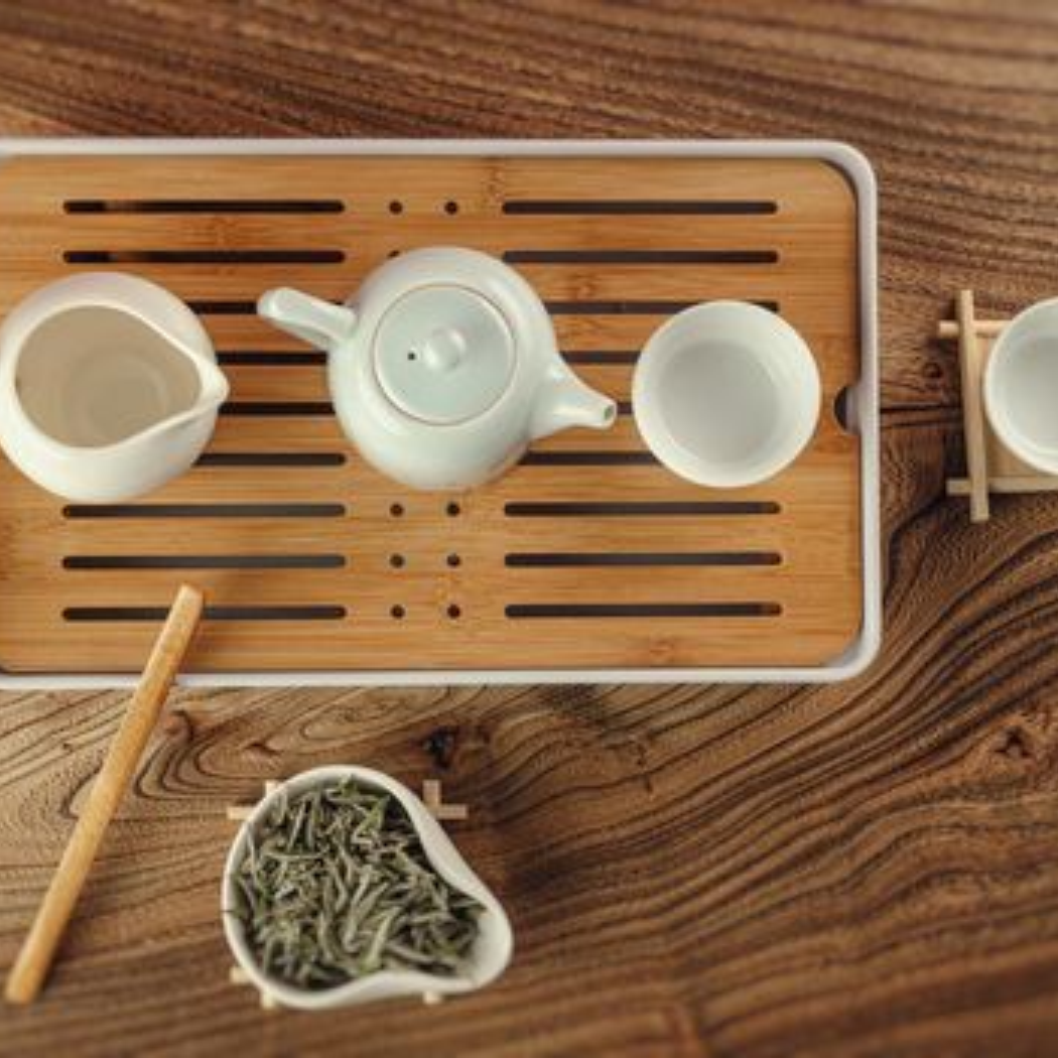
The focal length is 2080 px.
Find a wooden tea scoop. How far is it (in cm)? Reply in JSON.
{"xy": [104, 796], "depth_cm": 83.6}
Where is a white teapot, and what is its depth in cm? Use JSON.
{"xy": [442, 367], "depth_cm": 74.5}
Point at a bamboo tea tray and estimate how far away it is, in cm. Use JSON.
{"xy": [364, 530], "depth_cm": 82.0}
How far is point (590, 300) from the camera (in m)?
0.824
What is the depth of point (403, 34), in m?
0.922
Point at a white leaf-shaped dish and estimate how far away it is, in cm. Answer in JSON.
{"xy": [382, 980], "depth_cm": 77.6}
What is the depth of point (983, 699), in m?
0.912
